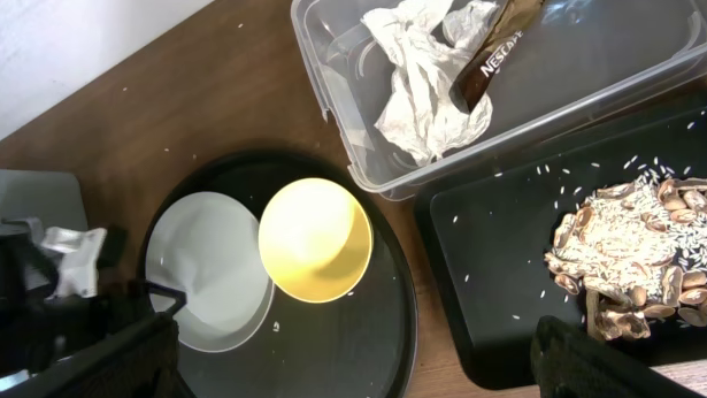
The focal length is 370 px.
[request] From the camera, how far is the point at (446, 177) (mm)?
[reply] About 361 millimetres
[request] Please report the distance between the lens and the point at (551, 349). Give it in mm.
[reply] About 86 millimetres
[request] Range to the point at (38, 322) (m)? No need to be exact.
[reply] About 0.31 metres
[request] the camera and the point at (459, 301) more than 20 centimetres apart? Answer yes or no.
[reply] Yes
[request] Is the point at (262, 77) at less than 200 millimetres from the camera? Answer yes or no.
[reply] No
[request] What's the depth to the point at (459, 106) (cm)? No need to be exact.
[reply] About 32 centimetres
